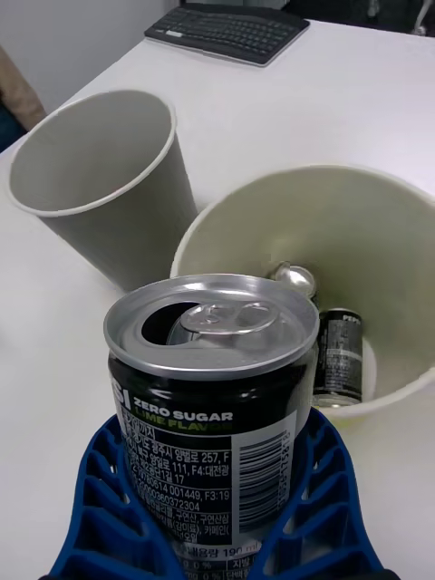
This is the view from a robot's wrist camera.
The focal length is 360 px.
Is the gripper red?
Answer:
No, the gripper is blue.
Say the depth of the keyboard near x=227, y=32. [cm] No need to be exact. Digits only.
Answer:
87
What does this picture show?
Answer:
A blue gripper holds an opened black drink can in front of two pale bins on a white table, with another can inside one bin and a black keyboard behind them.
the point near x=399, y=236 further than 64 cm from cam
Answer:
no
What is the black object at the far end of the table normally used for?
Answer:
Typing on a computer
